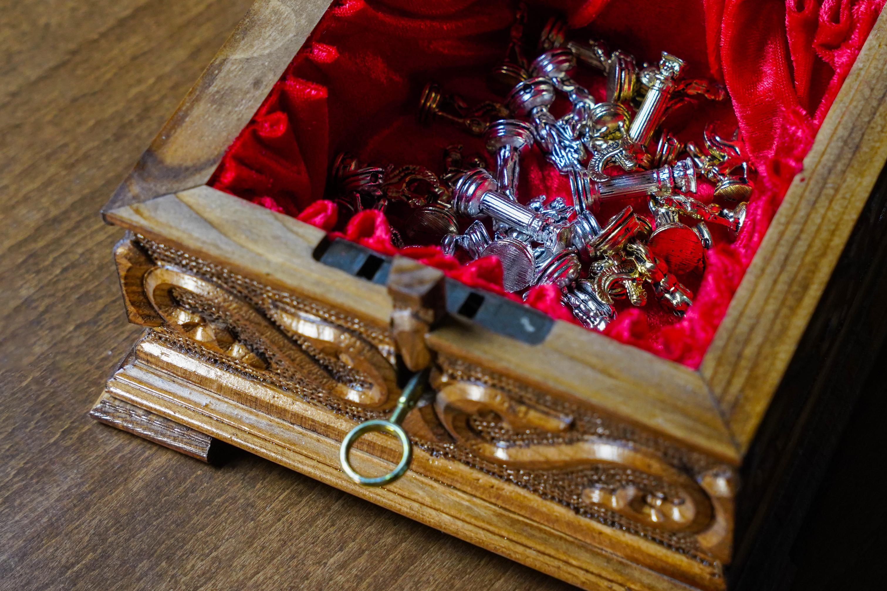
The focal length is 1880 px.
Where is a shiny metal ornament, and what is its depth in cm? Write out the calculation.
Pixel: (631, 184)
Opposite edges: (571, 191), (695, 174)
Apparent size = sqrt((695 - 571)^2 + (191 - 174)^2) = 125 px
Real size: about 4.0 cm
Depth = focal length * real size / apparent size = 1880 * 4.0 / 125 = 60.2 cm
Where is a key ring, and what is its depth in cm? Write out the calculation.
Pixel: (387, 429)
Opposite edges: (356, 482), (425, 370)
Apparent size = sqrt((425 - 356)^2 + (482 - 370)^2) = 132 px
Real size: about 3.4 cm
Depth = focal length * real size / apparent size = 1880 * 3.4 / 132 = 48.4 cm
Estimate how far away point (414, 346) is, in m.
0.49
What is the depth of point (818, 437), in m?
0.57
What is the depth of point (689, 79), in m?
0.63
